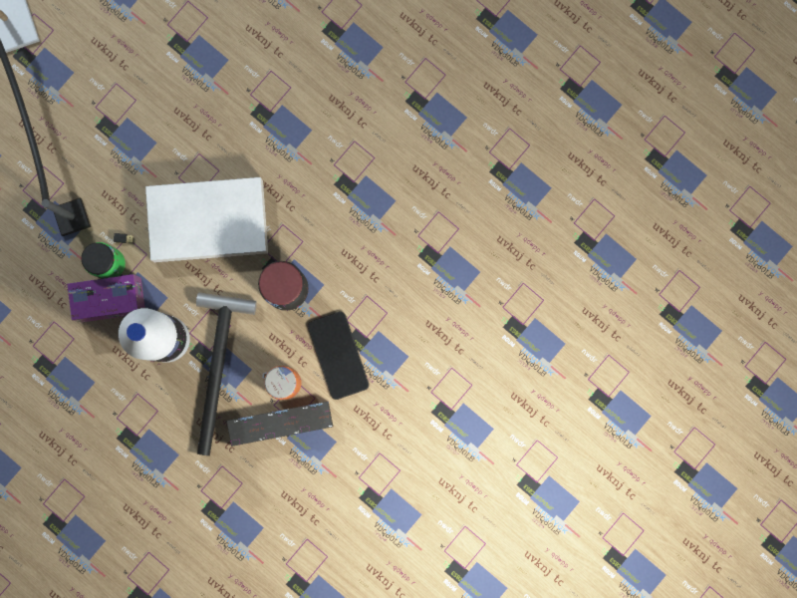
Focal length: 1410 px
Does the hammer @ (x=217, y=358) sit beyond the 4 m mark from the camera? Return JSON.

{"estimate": false}

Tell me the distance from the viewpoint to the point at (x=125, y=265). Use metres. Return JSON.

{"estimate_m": 2.65}

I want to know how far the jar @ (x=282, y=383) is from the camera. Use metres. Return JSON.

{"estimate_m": 2.53}

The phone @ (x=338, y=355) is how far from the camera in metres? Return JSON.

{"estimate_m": 2.64}

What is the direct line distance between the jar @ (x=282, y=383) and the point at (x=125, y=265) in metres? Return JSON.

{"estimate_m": 0.39}

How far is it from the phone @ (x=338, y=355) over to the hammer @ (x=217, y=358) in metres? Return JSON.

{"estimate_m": 0.22}

